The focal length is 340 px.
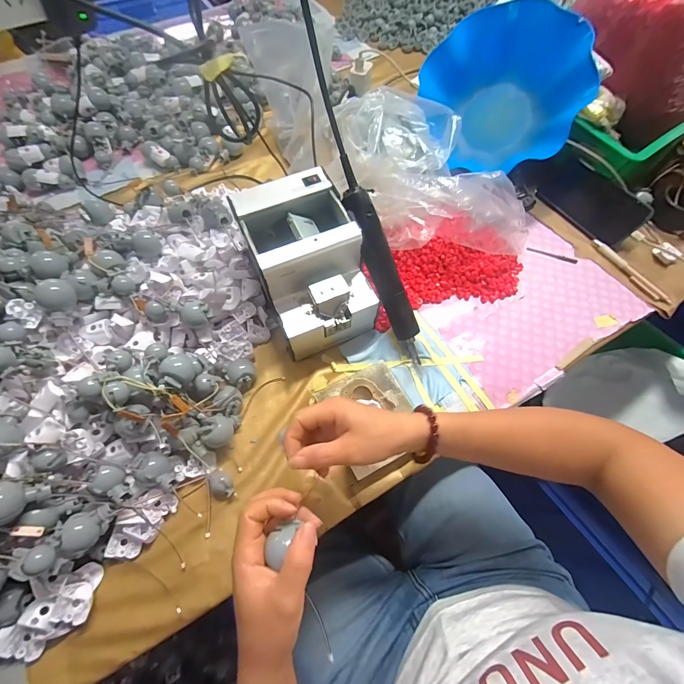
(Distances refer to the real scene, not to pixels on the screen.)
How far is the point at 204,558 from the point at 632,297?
2.347 ft

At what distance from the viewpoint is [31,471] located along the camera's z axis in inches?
13.44

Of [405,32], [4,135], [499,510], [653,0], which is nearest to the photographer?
[499,510]

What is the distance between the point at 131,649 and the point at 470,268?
628 millimetres

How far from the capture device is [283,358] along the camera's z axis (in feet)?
1.581

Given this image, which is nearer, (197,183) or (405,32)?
(197,183)

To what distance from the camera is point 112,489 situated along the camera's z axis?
0.357m

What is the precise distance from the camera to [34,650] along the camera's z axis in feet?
1.142

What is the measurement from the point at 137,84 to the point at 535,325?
3.099 ft

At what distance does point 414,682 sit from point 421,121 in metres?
0.688

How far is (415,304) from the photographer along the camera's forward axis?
1.700 ft

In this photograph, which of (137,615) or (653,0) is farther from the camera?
(653,0)

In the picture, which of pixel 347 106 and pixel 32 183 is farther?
pixel 32 183

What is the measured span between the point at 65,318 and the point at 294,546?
0.359 metres

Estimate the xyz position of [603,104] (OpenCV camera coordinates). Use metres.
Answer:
(0.438, -0.397, 0.569)

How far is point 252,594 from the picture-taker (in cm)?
24.3

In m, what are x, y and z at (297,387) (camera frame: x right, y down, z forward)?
(-0.060, 0.062, 0.461)

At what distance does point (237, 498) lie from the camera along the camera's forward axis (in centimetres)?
40.9

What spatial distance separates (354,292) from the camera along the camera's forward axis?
449mm

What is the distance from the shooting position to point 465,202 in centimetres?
46.3

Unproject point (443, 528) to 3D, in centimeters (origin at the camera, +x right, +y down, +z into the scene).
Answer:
(14.1, 25.8, 47.1)

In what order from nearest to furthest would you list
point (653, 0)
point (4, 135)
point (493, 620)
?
1. point (493, 620)
2. point (653, 0)
3. point (4, 135)

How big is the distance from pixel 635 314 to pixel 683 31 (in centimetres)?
49.1
